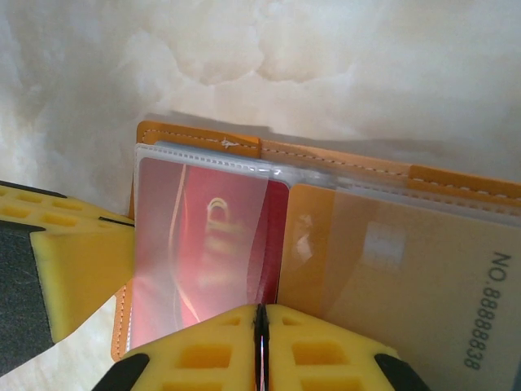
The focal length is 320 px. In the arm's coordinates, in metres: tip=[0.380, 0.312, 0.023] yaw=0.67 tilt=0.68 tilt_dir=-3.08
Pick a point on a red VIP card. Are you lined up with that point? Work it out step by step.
Red VIP card: at (210, 224)
Where the gripper would land if lowered straight down: (281, 306)
Error right in the image ≈ -0.015 m
Error up in the image ≈ 0.027 m
Image right, in the arm's axes = (cos(yaw), sin(yaw)) = (cos(0.67), sin(0.67)) = (0.784, 0.621)
Image up, in the arm's axes = (-sin(yaw), cos(yaw)) = (-0.621, 0.784)
Move = error right × image right + error up × image up = -0.015 × (0.784, 0.621) + 0.027 × (-0.621, 0.784) = (-0.029, 0.012) m
New position = tip + move = (0.380, 0.312) + (-0.029, 0.012) = (0.351, 0.324) m
Distance to move = √((-0.029)² + 0.012²) = 0.031 m
Lined up (within 0.02 m)? 0.031 ≥ 0.02, so no
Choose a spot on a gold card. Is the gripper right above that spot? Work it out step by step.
Gold card: at (420, 280)
Where the gripper would land if lowered straight down: (281, 306)
Error right in the image ≈ 0.041 m
Error up in the image ≈ 0.020 m
Image right, in the arm's axes = (cos(yaw), sin(yaw)) = (cos(0.67), sin(0.67)) = (0.784, 0.621)
Image up, in the arm's axes = (-sin(yaw), cos(yaw)) = (-0.621, 0.784)
Move = error right × image right + error up × image up = 0.041 × (0.784, 0.621) + 0.020 × (-0.621, 0.784) = (0.020, 0.041) m
New position = tip + move = (0.380, 0.312) + (0.020, 0.041) = (0.400, 0.353) m
Distance to move = √(0.020² + 0.041²) = 0.046 m
Lined up (within 0.02 m)? 0.046 ≥ 0.02, so no
